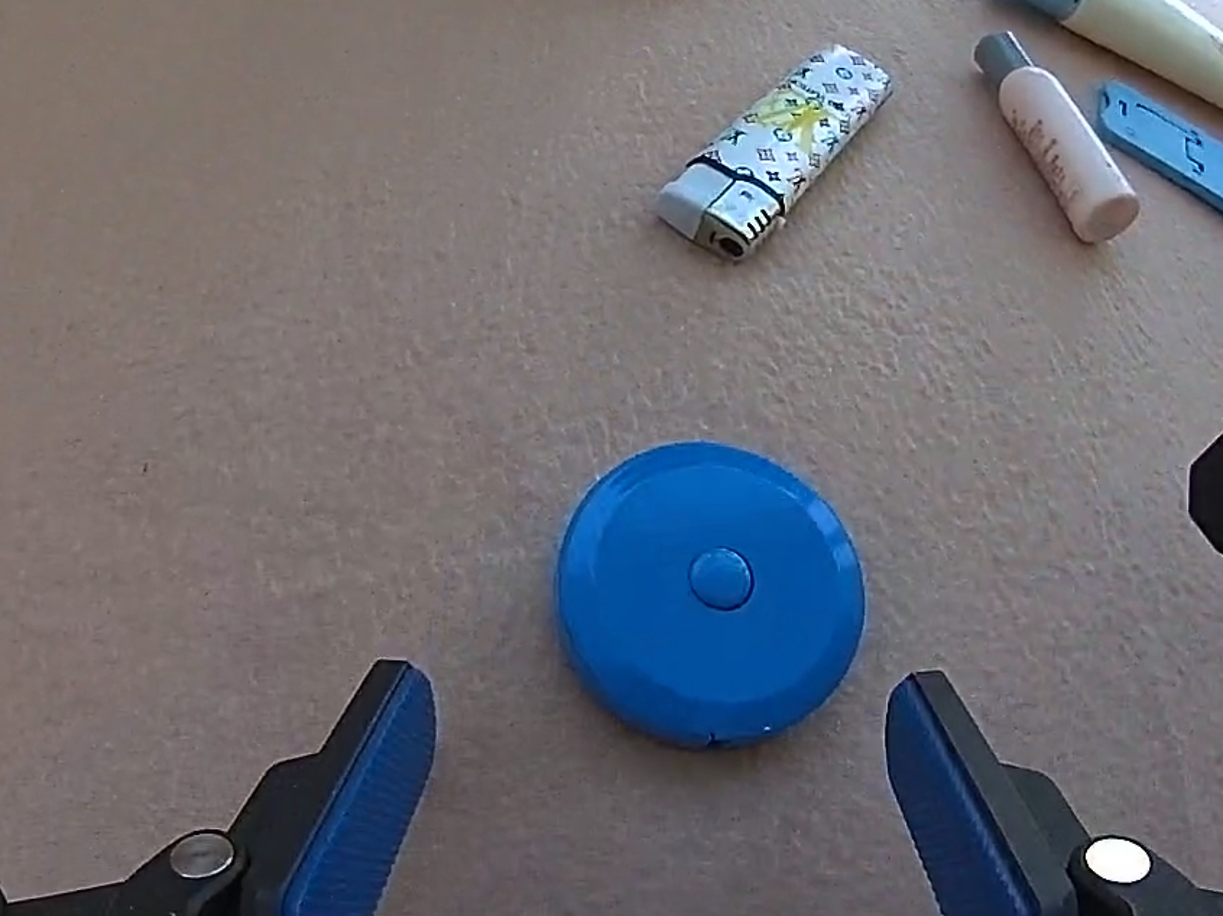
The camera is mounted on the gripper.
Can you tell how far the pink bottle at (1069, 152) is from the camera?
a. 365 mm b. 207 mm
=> b.
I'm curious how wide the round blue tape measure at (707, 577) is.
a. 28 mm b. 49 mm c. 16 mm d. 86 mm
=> b.
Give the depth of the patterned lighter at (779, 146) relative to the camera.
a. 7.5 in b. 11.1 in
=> a.
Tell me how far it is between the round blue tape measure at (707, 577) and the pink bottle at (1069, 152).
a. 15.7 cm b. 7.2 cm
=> a.
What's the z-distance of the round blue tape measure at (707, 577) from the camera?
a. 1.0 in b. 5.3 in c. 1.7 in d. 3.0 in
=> b.
